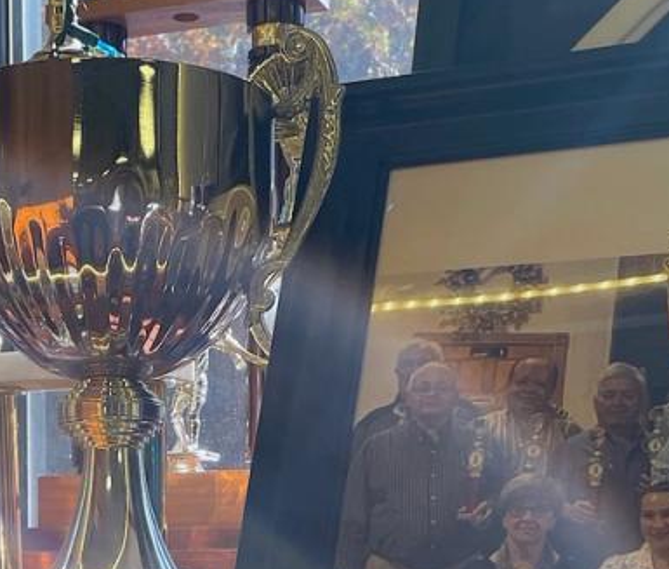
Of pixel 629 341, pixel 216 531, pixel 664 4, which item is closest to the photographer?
pixel 629 341

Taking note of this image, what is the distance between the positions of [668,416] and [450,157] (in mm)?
188

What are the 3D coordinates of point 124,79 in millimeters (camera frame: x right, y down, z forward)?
(-115, -112, 891)

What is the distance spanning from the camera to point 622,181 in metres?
0.84

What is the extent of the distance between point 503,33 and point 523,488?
1.19ft

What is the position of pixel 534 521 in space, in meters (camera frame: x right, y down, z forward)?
(0.10, 0.12, 0.80)

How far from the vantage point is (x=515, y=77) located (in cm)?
87

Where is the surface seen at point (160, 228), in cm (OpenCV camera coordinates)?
(-10, -3, 89)

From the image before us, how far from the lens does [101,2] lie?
1.59m

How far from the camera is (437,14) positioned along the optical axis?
41.9 inches

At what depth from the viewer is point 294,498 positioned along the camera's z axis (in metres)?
0.84

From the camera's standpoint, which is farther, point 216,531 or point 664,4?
point 216,531

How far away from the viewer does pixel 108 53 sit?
3.13ft

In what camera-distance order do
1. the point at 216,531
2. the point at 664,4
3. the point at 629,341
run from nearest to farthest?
the point at 629,341 → the point at 664,4 → the point at 216,531

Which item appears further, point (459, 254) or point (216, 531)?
point (216, 531)

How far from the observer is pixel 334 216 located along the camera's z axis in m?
0.90

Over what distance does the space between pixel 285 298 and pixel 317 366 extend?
0.16 feet

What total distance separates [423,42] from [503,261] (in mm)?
252

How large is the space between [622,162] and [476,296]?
0.10 meters

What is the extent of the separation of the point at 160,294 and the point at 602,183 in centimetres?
24

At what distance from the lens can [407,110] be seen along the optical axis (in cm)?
90

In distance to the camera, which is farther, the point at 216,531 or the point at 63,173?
the point at 216,531

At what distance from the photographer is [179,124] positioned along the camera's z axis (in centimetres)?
89
